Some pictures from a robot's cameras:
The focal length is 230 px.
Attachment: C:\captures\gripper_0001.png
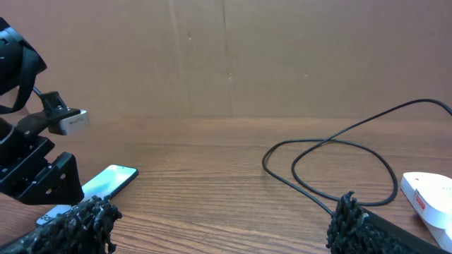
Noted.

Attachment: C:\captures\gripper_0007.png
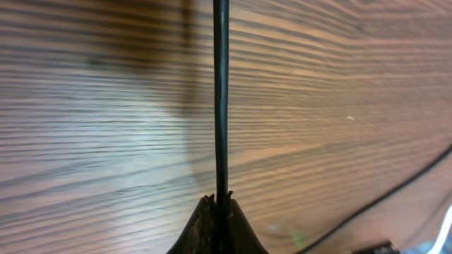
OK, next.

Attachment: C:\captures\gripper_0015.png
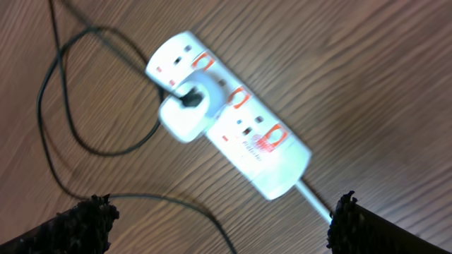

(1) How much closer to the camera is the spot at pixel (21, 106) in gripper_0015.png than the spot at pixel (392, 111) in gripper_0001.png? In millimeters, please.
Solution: 181 mm
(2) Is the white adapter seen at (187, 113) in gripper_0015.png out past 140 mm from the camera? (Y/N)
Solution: Y
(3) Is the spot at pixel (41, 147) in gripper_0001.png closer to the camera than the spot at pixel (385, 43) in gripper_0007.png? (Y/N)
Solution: N
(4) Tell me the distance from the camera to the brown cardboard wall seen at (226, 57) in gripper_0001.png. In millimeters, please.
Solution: 595 mm
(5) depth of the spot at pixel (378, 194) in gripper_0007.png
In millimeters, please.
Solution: 245 mm
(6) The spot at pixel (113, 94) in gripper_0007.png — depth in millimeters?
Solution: 101 mm
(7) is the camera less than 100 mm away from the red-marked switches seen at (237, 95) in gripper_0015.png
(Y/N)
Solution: N
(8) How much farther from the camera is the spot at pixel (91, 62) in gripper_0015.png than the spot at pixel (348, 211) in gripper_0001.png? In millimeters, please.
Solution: 233 mm
